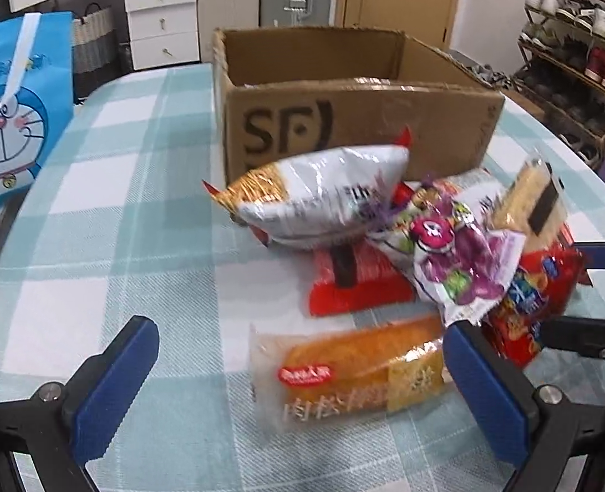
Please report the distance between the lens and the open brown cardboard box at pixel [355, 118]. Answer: Approx. 20.9 centimetres.
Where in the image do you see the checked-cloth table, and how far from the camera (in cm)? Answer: [133, 206], 27.1 centimetres
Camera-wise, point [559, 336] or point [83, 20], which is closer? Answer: Point [559, 336].
